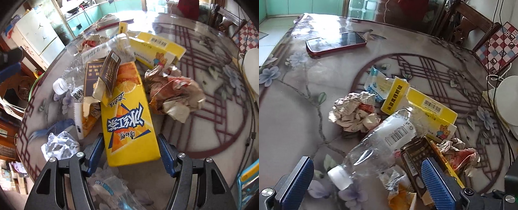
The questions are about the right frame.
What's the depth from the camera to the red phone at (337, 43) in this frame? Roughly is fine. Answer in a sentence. Its depth is about 17 inches.
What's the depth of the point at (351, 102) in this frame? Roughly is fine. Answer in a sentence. Its depth is about 10 inches.
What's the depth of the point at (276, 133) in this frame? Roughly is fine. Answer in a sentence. Its depth is about 9 inches.
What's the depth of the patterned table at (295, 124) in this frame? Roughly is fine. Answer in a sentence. Its depth is about 10 inches.
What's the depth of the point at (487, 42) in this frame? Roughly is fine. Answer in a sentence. Its depth is about 26 inches.
